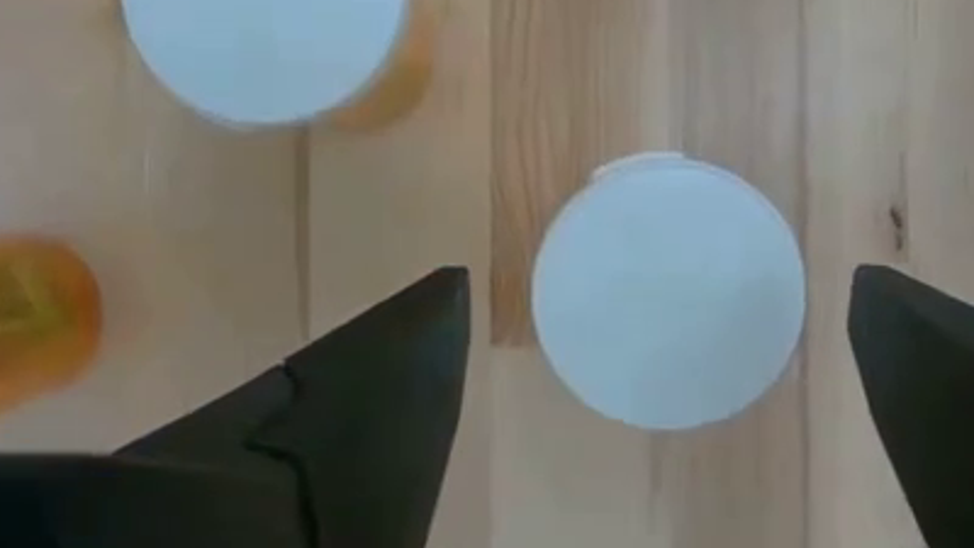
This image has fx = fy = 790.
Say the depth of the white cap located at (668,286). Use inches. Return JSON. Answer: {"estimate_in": 5.0}
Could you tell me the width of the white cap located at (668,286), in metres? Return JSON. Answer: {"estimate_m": 0.044}
